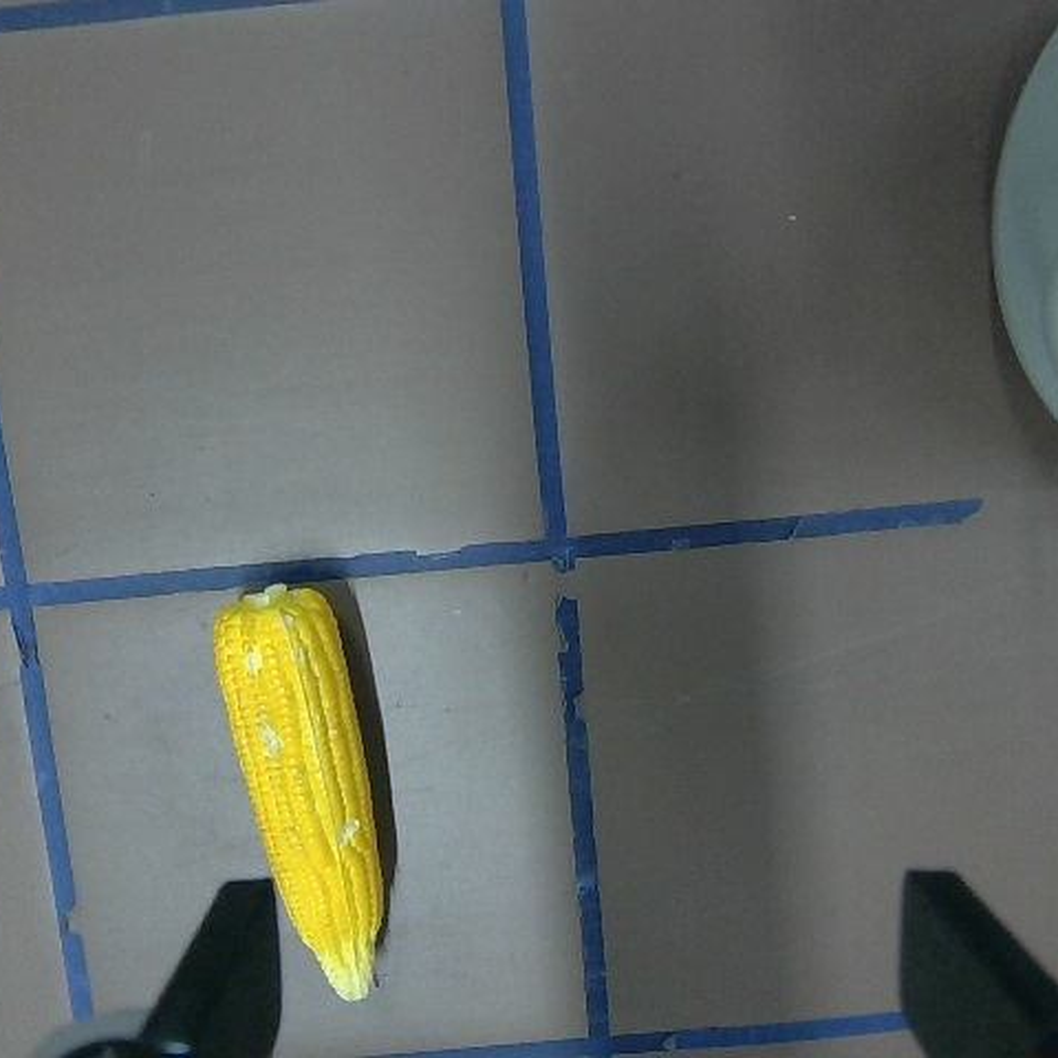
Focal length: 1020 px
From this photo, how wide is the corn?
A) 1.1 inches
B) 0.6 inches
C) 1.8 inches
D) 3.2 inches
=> C)
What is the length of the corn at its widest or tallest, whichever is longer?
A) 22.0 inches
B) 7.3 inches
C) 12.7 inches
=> B)
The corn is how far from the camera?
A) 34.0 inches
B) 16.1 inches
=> B)
